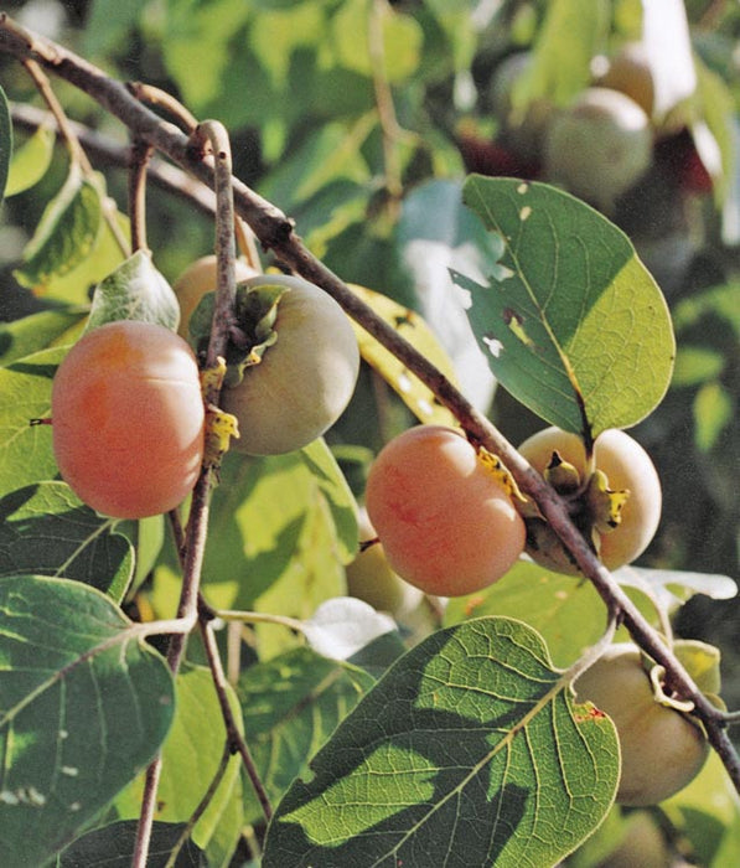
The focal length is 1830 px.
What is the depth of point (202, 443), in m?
0.366
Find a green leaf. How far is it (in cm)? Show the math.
Location: (568, 309)
Edges: (498, 180), (627, 425)
Span in pixels = sqrt((627 - 498)^2 + (425 - 180)^2) = 277 px
Real span ≈ 6.6 cm
Depth = focal length * real span / span in pixels = 1830 * 6.6 / 277 = 43.6 cm
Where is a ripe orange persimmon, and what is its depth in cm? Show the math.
Location: (128, 419)
Edges: (125, 320), (133, 516)
Span in pixels = sqrt((133 - 125)^2 + (516 - 320)^2) = 196 px
Real span ≈ 3.8 cm
Depth = focal length * real span / span in pixels = 1830 * 3.8 / 196 = 35.5 cm
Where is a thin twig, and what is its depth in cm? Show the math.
Location: (229, 713)
Edges: (202, 609), (267, 820)
Span in pixels = sqrt((267 - 202)^2 + (820 - 609)^2) = 221 px
Real span ≈ 5.0 cm
Depth = focal length * real span / span in pixels = 1830 * 5.0 / 221 = 41.4 cm
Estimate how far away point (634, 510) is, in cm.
42.7
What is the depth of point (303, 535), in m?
0.558
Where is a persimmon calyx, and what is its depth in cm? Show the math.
Location: (244, 327)
Edges: (201, 356), (277, 283)
Span in pixels = sqrt((277 - 201)^2 + (356 - 283)^2) = 105 px
Real span ≈ 2.2 cm
Depth = focal length * real span / span in pixels = 1830 * 2.2 / 105 = 38.3 cm
